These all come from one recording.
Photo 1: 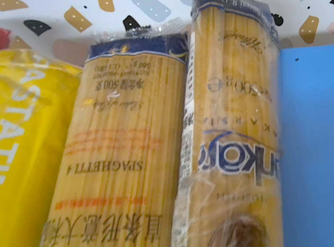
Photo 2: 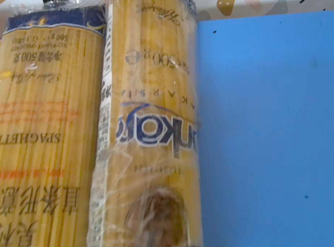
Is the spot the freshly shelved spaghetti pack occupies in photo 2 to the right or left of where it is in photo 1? left
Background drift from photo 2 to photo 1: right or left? right
